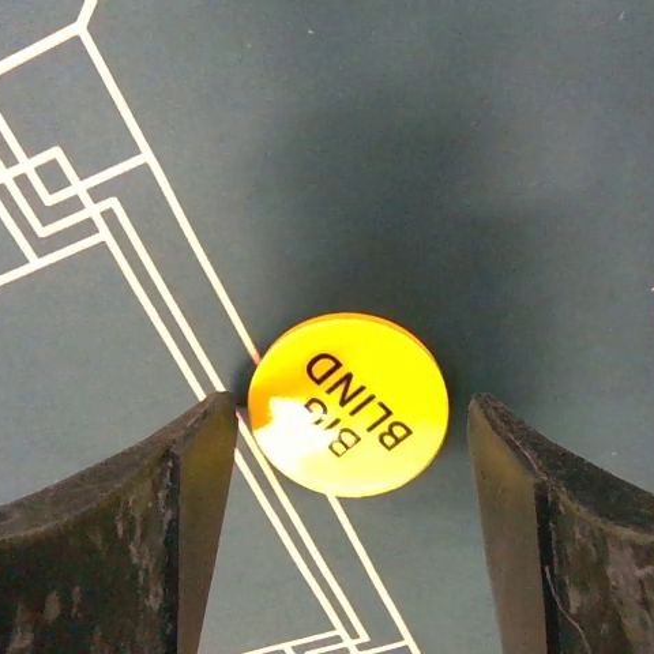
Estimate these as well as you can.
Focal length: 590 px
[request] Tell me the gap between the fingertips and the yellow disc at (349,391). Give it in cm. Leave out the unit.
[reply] 0.5
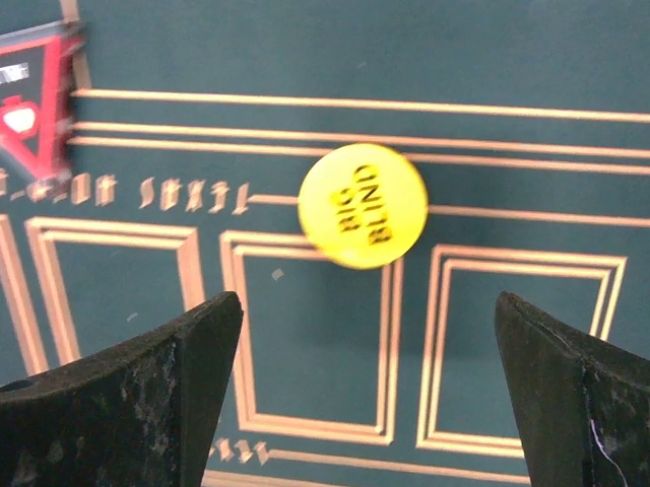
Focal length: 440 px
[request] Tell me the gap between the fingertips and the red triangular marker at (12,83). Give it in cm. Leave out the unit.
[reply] 16.7
